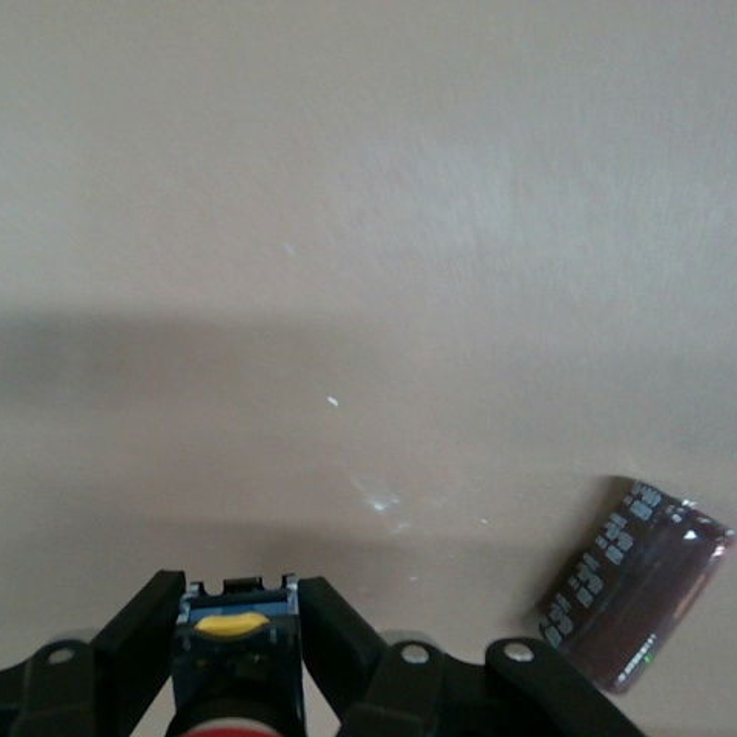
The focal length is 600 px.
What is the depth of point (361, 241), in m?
0.185
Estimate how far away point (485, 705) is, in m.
0.097
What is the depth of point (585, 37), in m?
0.174
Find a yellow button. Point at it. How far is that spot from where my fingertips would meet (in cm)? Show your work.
Where the fingertips would meet: pixel (243, 600), depth ~ 16.4 cm
Yellow button: pixel (217, 625), depth ~ 12.5 cm
Ahead = object depth - fingertip depth = 12.5 - 16.4 = -3.9 cm
Right of the fingertips ~ -0.3 cm
Down from the fingertips ~ -0.9 cm
Distance = sqrt(ahead**2 + right**2 + down**2) = sqrt((-3.9)**2 + (-0.3)**2 + (-0.9)**2) = 4.0 cm
